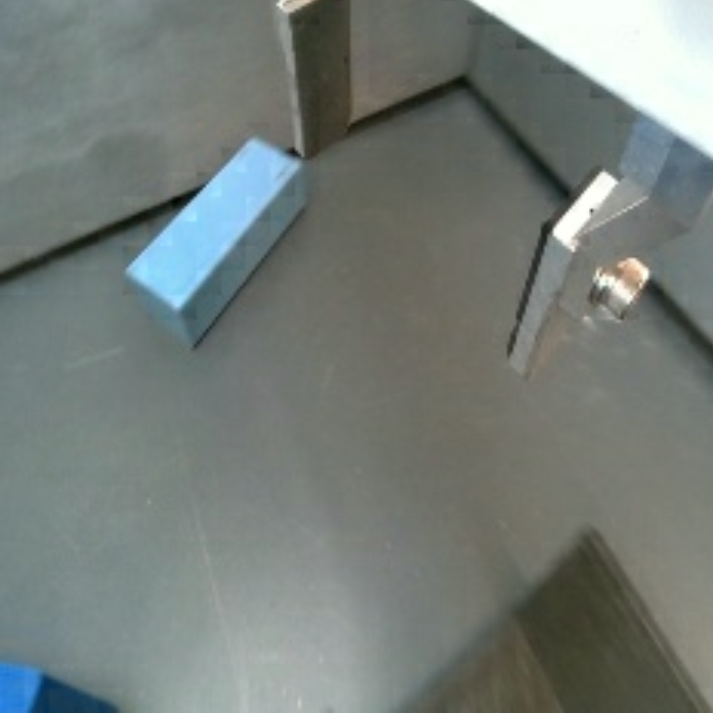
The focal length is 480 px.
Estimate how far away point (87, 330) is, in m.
0.26
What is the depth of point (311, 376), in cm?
24.6
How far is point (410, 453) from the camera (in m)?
0.23
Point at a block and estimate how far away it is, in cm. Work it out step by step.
Position in the image: (219, 238)
Endpoints: (161, 307), (284, 154)
Apparent size = sqrt((284 - 161)^2 + (307 - 154)^2) = 196 px
Real size: about 10.1 cm
Distance from the camera = focal length * real size / apparent size = 480 * 10.1 / 196 = 24.7 cm
